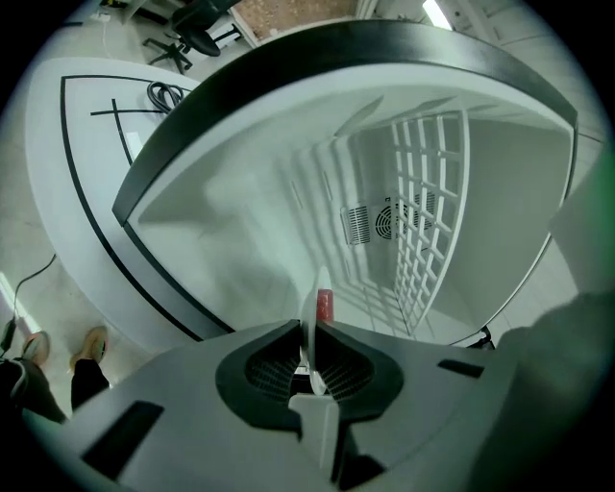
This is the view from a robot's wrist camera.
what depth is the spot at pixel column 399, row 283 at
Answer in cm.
28.7 cm
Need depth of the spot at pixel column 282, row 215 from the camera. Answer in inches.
11.2 in
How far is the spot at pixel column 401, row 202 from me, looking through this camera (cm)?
19.8 cm
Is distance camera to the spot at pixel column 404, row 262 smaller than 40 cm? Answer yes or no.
Yes
